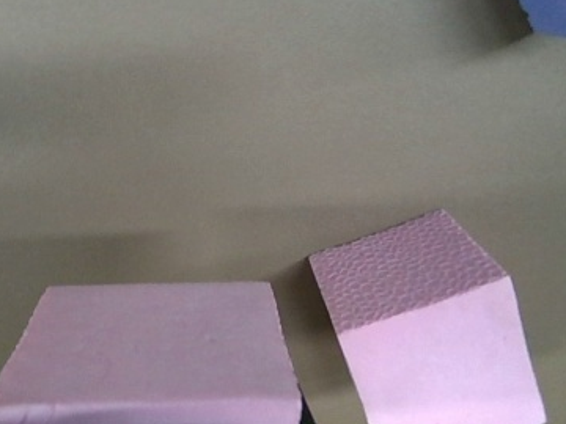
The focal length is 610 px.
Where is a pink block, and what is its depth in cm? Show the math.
Location: (420, 303)
Opposite edges: (349, 367), (516, 308)
Size in the image = sqrt((516 - 349)**2 + (367 - 308)**2) = 177 px
True size ~ 5.8 cm
Distance from the camera = focal length * true size / size in the image = 610 * 5.8 / 177 = 20.0 cm
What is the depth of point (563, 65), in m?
0.232
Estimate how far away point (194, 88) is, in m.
0.237
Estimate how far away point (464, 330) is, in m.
0.202
